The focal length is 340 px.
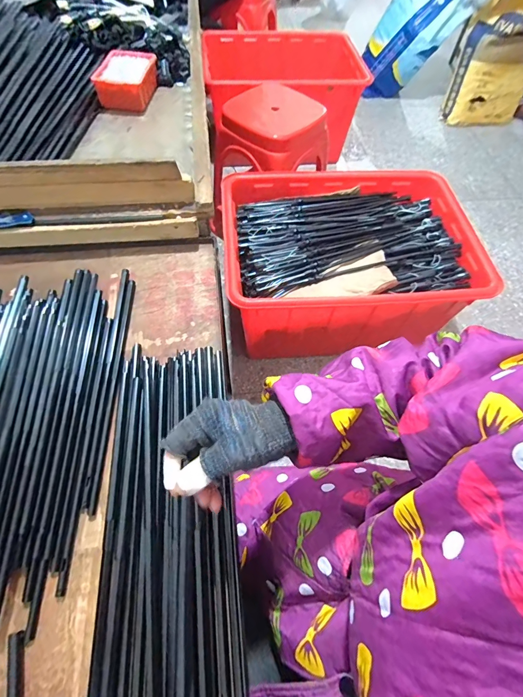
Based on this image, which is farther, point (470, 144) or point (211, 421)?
point (470, 144)

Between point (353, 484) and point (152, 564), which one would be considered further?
point (353, 484)

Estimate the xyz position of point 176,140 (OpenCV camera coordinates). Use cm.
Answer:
(-16.5, -40.6, 66.3)

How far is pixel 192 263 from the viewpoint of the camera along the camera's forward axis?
56.7cm

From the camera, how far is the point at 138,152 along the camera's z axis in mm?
639

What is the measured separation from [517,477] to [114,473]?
15.23 inches

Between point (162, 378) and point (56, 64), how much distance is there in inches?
28.96

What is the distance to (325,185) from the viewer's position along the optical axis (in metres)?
1.108

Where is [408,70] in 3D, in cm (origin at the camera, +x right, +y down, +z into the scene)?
(80.6, -152.6, 186.7)

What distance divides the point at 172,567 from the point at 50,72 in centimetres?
91.5

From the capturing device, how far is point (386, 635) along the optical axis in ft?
0.728

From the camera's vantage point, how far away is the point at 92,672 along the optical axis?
1.031 feet

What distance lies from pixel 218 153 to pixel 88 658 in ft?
4.519

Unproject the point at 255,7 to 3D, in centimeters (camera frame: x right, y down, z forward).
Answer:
(-2.7, -168.5, 168.2)

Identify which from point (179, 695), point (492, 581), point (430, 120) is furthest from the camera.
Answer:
point (430, 120)

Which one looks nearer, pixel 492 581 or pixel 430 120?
pixel 492 581

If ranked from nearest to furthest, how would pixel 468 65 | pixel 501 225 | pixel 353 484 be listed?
1. pixel 353 484
2. pixel 501 225
3. pixel 468 65

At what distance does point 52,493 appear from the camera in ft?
1.244

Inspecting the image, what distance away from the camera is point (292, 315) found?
938mm

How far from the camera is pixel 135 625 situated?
0.325m

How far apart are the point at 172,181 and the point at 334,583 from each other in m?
0.589

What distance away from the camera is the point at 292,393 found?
0.308 metres

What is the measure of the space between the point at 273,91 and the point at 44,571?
1314mm
